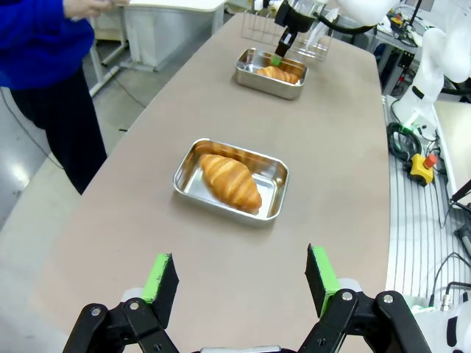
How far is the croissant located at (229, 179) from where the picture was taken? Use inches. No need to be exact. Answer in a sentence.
The camera is separated from the croissant located at (229, 179) by 18 in.

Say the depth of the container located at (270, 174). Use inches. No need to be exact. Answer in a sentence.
From the viewpoint of this photo, the container located at (270, 174) is 20 in away.

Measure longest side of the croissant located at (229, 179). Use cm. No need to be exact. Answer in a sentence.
At its longest, the croissant located at (229, 179) measures roughly 12 cm.

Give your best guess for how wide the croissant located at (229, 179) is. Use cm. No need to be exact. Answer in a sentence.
To grasp the croissant located at (229, 179), the gripper must open about 7 cm.

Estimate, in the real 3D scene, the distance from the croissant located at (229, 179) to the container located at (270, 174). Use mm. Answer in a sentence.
As the crow flies, the croissant located at (229, 179) to the container located at (270, 174) is 91 mm.

